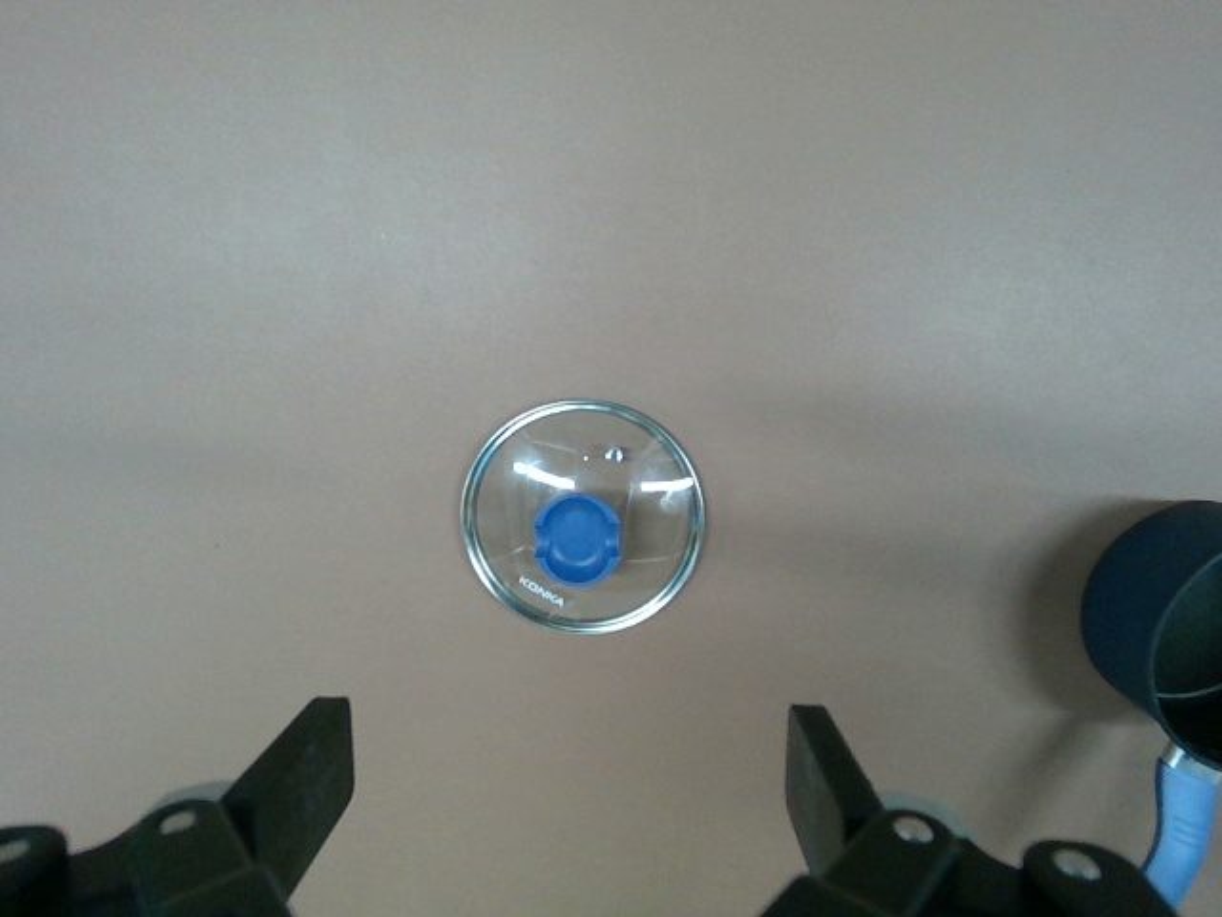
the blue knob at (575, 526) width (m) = 0.053
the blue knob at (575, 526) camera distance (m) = 0.478
